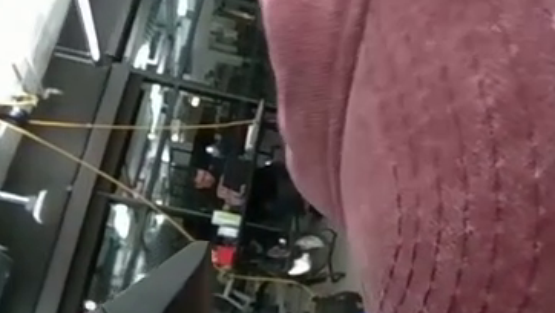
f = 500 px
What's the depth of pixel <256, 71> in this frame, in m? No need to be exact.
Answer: 4.88 meters
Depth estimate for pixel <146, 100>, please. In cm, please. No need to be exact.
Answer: 469 centimeters
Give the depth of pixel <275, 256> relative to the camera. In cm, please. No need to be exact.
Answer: 414 centimeters
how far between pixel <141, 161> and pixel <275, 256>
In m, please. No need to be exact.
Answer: 1.49 meters
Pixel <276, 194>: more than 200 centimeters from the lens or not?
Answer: yes
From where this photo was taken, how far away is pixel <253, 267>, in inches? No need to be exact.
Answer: 161 inches
